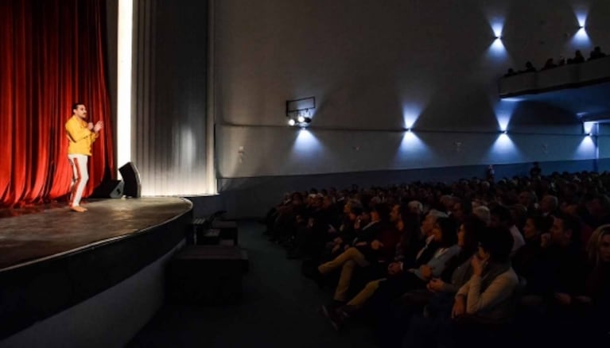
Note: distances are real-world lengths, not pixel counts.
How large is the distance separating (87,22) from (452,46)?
965 centimetres

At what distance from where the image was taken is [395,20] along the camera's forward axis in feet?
41.2

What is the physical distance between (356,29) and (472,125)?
4.75 metres

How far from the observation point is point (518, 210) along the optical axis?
4352 mm

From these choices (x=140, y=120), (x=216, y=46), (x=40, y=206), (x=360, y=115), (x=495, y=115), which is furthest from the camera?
(x=495, y=115)

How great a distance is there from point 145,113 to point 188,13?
218 cm

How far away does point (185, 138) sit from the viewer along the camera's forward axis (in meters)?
9.14

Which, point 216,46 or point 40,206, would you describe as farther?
point 216,46

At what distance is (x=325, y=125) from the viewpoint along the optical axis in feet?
38.7

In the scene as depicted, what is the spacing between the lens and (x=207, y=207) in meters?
9.52

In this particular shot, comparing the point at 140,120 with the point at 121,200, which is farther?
the point at 140,120

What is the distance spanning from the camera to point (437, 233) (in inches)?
137

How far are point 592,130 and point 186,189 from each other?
1431cm

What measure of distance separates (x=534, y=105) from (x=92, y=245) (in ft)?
50.3

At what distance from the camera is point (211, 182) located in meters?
9.90

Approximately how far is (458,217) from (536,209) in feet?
3.64

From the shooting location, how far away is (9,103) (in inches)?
238

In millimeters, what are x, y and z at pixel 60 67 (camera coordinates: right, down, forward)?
(-3454, -1502, 6953)

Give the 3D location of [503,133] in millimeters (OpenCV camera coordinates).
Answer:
(5999, -1241, 14891)

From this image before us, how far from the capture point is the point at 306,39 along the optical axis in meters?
11.4

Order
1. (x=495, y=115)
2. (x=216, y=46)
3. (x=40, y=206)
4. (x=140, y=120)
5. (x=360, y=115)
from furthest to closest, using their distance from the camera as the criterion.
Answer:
(x=495, y=115), (x=360, y=115), (x=216, y=46), (x=140, y=120), (x=40, y=206)

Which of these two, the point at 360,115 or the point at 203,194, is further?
the point at 360,115

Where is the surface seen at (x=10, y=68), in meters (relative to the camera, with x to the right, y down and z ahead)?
(-3.61, -1.29, 6.02)
